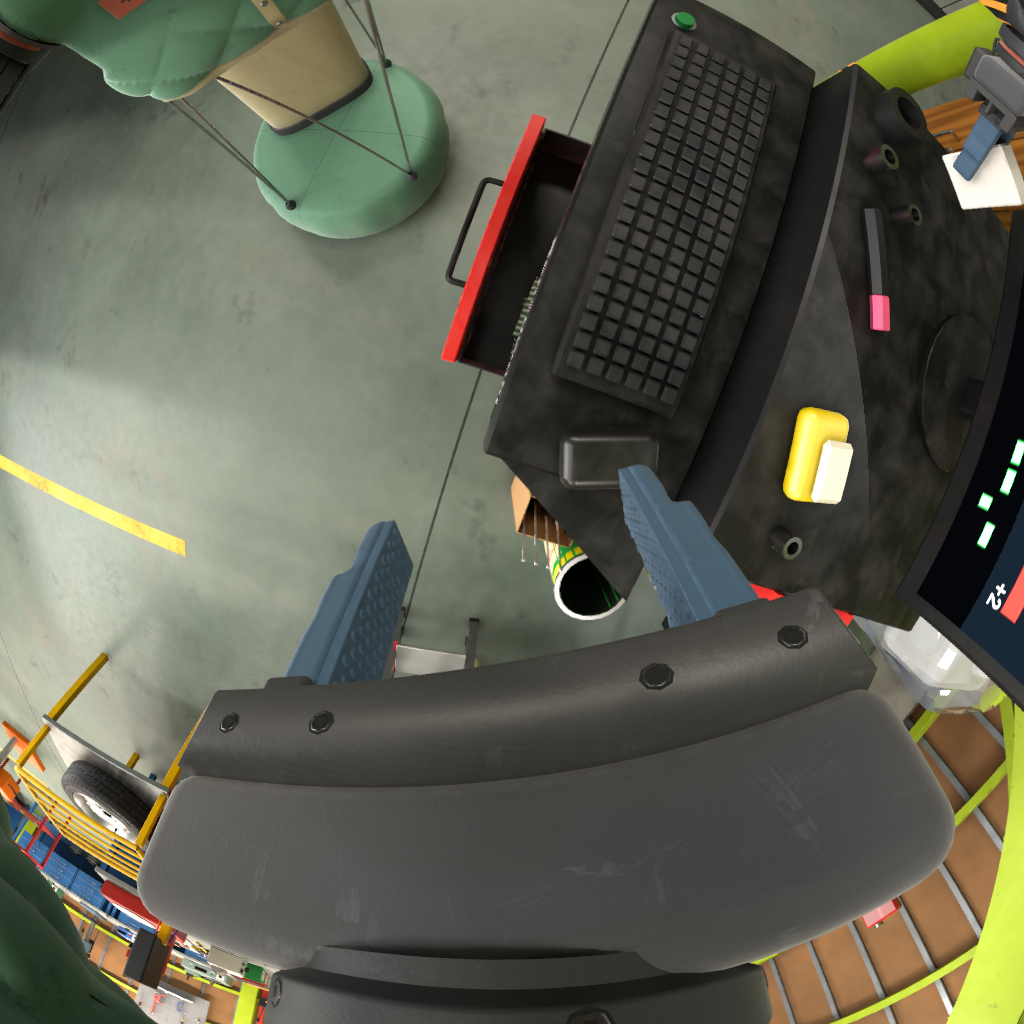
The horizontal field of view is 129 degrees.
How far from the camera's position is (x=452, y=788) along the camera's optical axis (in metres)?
0.049

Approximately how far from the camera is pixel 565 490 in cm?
47.7

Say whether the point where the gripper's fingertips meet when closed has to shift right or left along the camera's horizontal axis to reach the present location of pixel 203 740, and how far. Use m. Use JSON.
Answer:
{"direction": "left", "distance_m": 0.054}

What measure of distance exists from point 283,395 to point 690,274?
1235 mm

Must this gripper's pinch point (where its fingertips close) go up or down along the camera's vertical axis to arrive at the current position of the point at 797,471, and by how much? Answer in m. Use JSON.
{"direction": "up", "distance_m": 0.040}

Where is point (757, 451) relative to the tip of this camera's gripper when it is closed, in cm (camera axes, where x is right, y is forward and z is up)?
(22.7, 22.2, 5.8)

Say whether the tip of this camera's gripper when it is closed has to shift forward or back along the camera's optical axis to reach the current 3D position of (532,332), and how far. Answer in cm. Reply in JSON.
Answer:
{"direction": "forward", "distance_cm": 25.8}

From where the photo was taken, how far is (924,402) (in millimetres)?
349

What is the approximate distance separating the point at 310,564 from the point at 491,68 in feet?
5.635

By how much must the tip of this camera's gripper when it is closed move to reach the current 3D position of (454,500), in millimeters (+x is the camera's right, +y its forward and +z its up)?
(-176, 1241, 38)

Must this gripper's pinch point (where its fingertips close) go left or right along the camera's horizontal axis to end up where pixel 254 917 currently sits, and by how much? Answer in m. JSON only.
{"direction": "left", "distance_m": 0.030}

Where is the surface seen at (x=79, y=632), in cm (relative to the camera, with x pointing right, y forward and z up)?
(-227.1, 155.9, -63.3)

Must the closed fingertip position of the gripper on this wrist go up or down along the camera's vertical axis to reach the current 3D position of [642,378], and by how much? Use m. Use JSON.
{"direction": "up", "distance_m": 0.130}

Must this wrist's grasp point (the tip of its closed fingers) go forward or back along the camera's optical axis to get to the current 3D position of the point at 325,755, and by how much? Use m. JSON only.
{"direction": "back", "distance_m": 0.097}

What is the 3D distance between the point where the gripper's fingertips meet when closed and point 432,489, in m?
1.250

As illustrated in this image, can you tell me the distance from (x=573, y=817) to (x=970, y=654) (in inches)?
19.59

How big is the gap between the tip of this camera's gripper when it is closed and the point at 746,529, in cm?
34.1

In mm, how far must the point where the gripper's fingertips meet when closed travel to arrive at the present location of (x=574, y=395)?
312

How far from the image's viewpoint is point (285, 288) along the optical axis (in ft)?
3.676

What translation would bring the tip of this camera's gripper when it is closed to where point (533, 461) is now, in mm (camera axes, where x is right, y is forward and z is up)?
(22, 306, 54)
